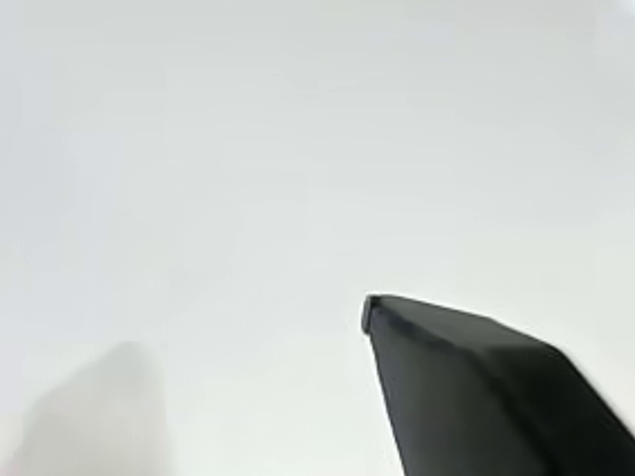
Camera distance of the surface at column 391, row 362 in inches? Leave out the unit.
4
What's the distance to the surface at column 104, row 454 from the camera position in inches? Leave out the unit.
5
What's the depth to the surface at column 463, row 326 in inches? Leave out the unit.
3
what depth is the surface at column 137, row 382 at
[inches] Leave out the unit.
5
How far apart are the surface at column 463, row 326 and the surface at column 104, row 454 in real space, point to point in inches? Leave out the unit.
3
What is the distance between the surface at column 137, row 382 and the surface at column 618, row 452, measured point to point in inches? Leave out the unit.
4
